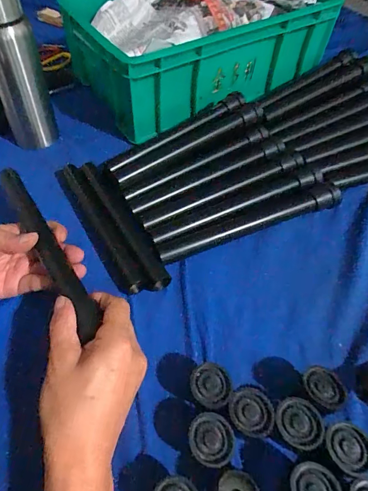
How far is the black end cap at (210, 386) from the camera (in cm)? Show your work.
Edges: (210, 362), (210, 410)
Real size: about 4.3 cm
Apparent size = 410 - 362 = 48 px
Focal length: about 350 px
Distance from the camera = focal length * real size / apparent size = 350 * 4.3 / 48 = 31.4 cm
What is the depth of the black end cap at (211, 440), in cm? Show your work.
Edges: (211, 412), (211, 468)
Real size: about 4.6 cm
Apparent size = 468 - 412 = 56 px
Distance from the camera = focal length * real size / apparent size = 350 * 4.6 / 56 = 28.7 cm
